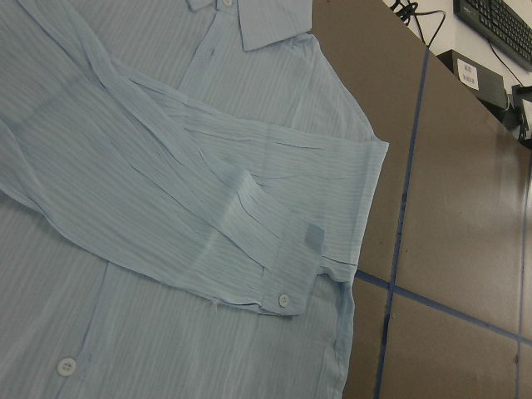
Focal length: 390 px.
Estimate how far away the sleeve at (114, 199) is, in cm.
33.5
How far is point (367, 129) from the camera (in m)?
0.524
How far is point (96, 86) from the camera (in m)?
0.319
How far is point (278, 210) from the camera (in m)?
0.417
